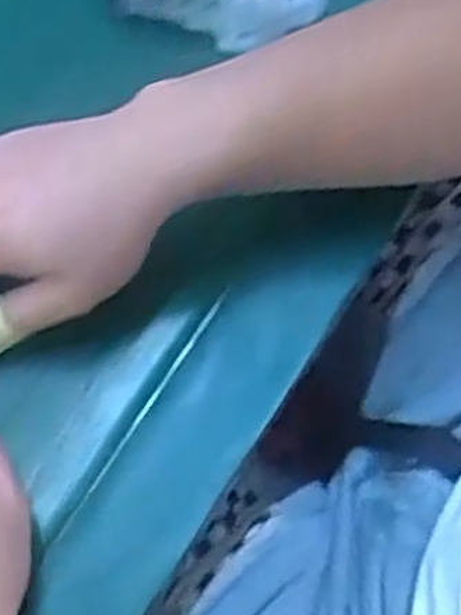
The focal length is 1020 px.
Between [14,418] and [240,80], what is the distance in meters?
0.191

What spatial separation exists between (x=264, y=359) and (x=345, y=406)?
0.454ft

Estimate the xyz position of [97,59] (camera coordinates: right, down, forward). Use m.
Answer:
(-0.077, -0.142, 0.596)

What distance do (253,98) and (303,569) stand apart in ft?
0.811

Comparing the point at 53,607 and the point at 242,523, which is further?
the point at 242,523

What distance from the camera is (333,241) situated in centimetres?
52.5

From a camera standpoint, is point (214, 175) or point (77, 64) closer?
point (214, 175)

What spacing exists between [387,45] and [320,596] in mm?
276

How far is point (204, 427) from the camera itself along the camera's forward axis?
500 millimetres

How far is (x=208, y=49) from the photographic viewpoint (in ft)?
1.890

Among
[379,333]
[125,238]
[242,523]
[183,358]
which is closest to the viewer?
[125,238]

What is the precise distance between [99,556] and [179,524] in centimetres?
4.1

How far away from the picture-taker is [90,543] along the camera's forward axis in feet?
1.570

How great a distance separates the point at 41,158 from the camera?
449 mm

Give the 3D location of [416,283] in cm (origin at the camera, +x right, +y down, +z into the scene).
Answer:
(10.8, -1.3, 61.7)

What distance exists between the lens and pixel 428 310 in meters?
0.613

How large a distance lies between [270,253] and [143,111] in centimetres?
10.5

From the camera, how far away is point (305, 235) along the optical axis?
0.527 m

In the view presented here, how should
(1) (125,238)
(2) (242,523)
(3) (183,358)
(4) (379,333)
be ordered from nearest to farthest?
(1) (125,238) → (3) (183,358) → (2) (242,523) → (4) (379,333)

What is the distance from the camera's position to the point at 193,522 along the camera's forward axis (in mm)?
486

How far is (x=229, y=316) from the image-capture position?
515 mm

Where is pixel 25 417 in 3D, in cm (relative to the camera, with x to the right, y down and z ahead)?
(-10.0, 5.4, 49.3)

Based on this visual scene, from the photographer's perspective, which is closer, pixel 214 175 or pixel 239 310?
pixel 214 175
